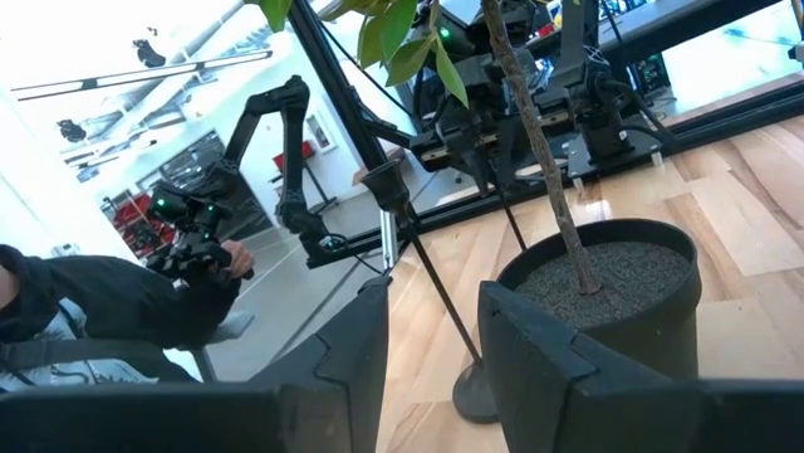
Q: Based on the wrist camera image, which vertical direction must the end effector shift to point directly at the black pot at (655, 337)?
Answer:
Down.
Does the black pot at (655, 337) lie left or right of the jaws?
Answer:
Right.
